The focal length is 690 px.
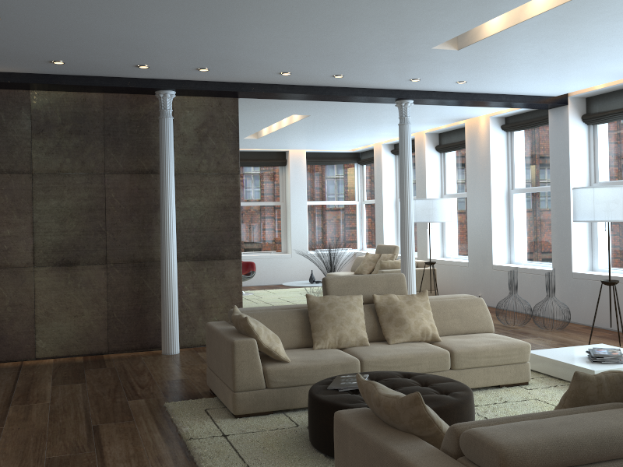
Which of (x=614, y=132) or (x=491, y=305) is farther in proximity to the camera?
(x=491, y=305)

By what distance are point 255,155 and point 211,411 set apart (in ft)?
35.1

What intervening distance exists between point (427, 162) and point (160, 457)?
31.0 feet

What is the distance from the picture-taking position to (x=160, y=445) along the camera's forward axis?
4.51 m

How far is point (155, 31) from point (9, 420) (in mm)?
3206

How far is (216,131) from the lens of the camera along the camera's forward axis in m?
8.02

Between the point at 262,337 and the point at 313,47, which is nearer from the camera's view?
the point at 262,337

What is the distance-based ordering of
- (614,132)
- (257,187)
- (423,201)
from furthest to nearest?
(257,187), (423,201), (614,132)

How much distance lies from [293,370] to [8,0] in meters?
3.30

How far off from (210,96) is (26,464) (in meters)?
4.79

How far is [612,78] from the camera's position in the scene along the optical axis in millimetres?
7959

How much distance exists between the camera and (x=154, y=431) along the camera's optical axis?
15.8ft

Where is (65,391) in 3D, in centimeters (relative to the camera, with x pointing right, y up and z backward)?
(-214, -137, -600)

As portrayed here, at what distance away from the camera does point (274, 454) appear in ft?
14.0

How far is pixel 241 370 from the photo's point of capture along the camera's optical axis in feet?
16.4

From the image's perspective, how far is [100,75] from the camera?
710 centimetres

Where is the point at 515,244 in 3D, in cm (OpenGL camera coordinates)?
(320, -17, -1089)

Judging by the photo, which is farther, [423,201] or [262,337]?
[423,201]

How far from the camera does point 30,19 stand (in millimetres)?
5114

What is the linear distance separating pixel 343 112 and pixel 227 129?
252 cm

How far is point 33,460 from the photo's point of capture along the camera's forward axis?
4.26 meters

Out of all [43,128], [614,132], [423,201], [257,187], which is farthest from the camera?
[257,187]

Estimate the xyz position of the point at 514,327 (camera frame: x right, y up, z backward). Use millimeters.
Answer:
(2614, -1208, -8995)
